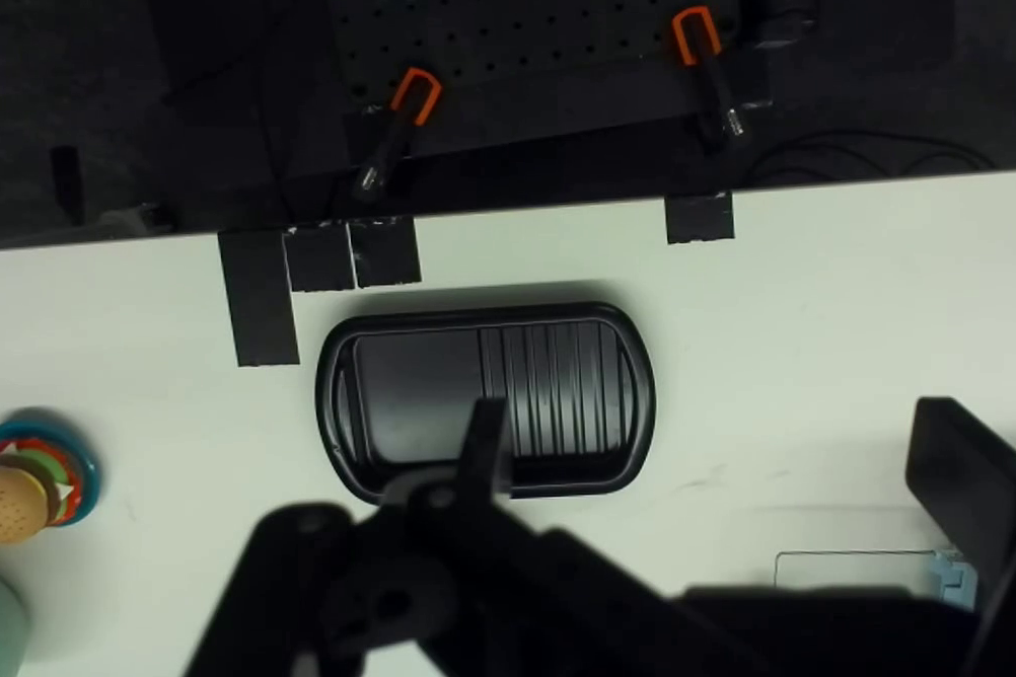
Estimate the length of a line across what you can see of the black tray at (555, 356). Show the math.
Actual span ~ 26.1 cm
Opposite edges: (318, 414), (654, 394)
Span in pixels = sqrt((654 - 318)**2 + (414 - 394)**2) = 337 px
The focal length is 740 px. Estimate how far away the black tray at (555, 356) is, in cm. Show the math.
Depth = focal length * actual span / span in pixels = 740 * 26.1 / 337 = 57.3 cm
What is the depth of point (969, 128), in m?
1.248
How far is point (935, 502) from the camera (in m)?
0.148
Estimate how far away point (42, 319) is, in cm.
59.7
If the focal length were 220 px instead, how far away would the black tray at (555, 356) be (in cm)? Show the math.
Depth = focal length * actual span / span in pixels = 220 * 26.1 / 337 = 17.0 cm
